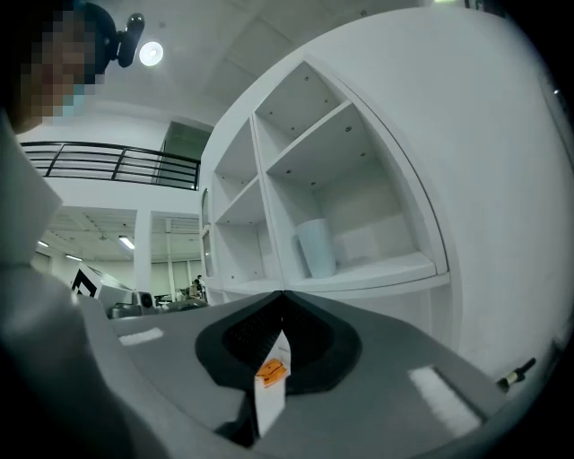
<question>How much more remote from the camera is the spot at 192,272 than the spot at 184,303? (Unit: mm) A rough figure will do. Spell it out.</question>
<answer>four thousand twenty-nine millimetres</answer>
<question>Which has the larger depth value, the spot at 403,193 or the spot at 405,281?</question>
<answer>the spot at 403,193</answer>
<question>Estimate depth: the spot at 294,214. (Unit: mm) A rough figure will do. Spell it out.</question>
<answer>three hundred seventy-four millimetres</answer>
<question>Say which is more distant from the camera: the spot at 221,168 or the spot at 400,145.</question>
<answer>the spot at 221,168</answer>
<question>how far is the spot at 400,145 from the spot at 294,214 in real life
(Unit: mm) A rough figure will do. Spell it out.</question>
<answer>two hundred eighty-three millimetres</answer>
